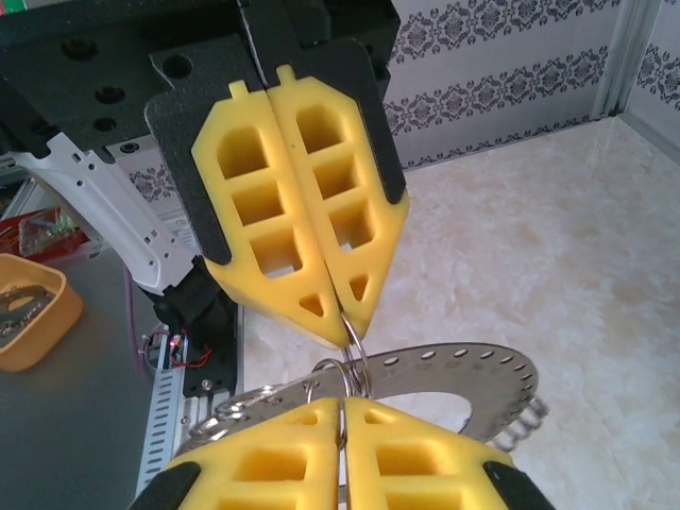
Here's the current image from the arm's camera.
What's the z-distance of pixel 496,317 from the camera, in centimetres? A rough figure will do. Close to 53 centimetres.
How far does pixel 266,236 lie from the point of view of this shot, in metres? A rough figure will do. It's 0.09 metres away.
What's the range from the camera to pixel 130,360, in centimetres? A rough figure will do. 61 centimetres.
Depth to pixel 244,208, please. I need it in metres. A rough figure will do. Somewhere near 0.10 metres.
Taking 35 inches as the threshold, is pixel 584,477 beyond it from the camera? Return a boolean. False
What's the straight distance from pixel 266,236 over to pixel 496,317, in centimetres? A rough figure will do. roughly 50 centimetres
